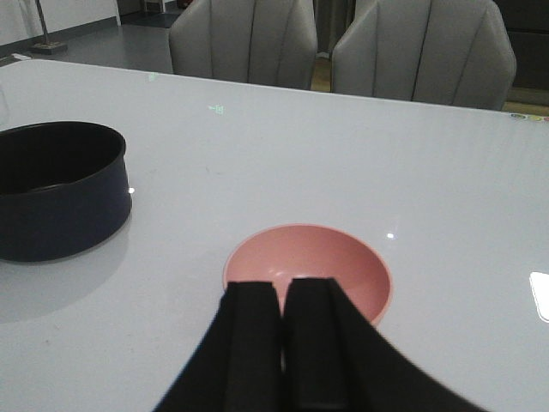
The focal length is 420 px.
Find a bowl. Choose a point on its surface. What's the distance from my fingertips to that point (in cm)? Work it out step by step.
Where the fingertips would meet: at (282, 312), depth ≈ 11.7 cm
Bowl: at (280, 253), depth ≈ 39.4 cm
Ahead = object depth - fingertip depth = 39.4 - 11.7 = 27.7 cm
Right of the fingertips ≈ 0.5 cm
Down from the fingertips ≈ 2.2 cm
Straight-line distance = √(ahead² + right² + down²) = √(27.7² + 0.5² + 2.2²) = 27.8 cm
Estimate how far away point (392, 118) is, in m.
0.775
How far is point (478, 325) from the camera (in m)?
0.371
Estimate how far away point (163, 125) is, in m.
0.726
